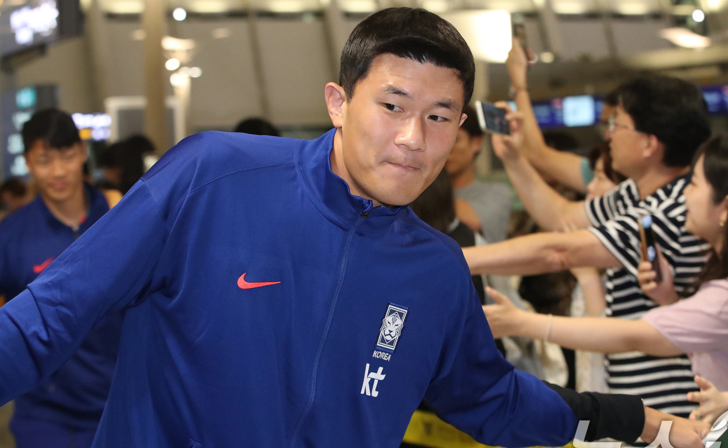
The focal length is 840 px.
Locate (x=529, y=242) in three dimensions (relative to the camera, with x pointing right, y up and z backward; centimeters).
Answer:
(60, -7, -306)

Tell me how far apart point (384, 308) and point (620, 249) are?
5.00ft

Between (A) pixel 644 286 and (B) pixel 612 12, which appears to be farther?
(B) pixel 612 12

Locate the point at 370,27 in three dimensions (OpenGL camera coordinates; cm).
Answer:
(1, 38, -165)

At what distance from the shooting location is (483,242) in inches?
146

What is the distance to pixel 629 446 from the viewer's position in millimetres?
2753

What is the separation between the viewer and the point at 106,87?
61.2 ft

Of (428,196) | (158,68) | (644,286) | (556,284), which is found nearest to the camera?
(644,286)

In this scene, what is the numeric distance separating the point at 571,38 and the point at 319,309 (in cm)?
2074

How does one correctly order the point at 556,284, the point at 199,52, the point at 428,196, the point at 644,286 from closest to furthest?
the point at 644,286, the point at 428,196, the point at 556,284, the point at 199,52

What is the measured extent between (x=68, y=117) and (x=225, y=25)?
55.6 ft

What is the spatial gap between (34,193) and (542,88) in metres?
8.02

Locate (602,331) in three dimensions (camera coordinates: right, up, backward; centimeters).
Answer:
(79, -36, -278)

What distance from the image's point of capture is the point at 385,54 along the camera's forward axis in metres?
1.61

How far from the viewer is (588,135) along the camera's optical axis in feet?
43.2

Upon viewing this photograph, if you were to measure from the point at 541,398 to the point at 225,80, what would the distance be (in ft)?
60.5

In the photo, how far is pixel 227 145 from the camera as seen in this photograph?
1687 mm

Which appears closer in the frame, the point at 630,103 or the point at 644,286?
the point at 644,286

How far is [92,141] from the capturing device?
15689 millimetres

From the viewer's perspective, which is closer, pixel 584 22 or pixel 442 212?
pixel 442 212

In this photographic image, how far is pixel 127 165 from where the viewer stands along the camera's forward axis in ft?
16.8

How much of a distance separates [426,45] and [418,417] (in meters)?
2.18

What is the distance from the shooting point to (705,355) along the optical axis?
9.17 feet
